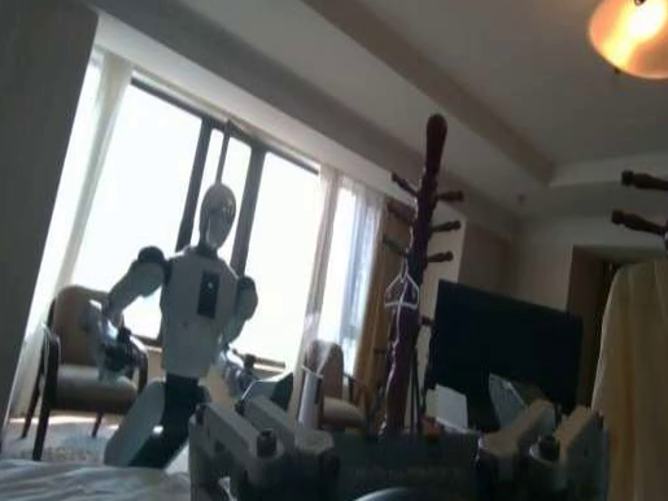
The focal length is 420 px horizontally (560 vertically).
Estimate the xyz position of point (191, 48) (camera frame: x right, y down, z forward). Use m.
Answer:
(-1.052, -1.129, 3.240)

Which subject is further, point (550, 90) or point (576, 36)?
point (550, 90)

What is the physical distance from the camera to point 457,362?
14.585 ft

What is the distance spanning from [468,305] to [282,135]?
237.9 cm

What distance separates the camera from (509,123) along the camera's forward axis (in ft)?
11.710

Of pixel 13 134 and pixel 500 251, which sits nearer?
pixel 13 134

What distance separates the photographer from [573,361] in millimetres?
4019

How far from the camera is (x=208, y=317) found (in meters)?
1.782

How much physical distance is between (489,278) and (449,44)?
3.006 m

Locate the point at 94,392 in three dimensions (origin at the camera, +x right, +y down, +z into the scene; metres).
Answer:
(-1.544, 0.691, 2.880)

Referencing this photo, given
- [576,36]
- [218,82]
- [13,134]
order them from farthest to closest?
[218,82]
[13,134]
[576,36]

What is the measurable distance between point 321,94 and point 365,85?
535 millimetres

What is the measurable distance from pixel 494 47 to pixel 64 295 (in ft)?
11.059

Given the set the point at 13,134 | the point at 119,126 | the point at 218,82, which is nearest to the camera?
the point at 13,134

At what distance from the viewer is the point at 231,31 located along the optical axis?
326.2 cm

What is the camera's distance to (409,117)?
3671mm

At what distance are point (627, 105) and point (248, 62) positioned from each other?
2.894 m

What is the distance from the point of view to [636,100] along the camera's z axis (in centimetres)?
280.0

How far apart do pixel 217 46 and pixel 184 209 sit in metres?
1.551

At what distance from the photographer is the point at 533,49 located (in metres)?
2.648

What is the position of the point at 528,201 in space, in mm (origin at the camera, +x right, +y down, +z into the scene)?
(2200, -411, 4568)

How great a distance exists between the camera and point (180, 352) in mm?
1761

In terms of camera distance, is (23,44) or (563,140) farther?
(563,140)
